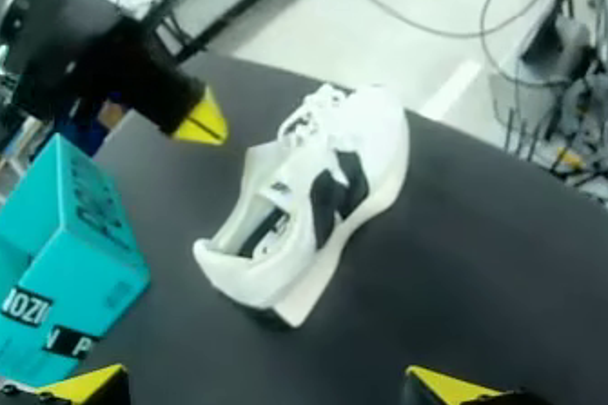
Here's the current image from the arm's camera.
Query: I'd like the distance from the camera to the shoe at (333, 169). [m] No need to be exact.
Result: Estimated at 0.35 m.
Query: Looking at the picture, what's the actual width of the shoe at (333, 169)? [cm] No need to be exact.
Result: The shoe at (333, 169): about 13 cm.
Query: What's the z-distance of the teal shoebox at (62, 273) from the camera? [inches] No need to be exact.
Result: It's about 17 in away.
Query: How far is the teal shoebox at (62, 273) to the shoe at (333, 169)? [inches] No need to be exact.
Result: approx 14 in
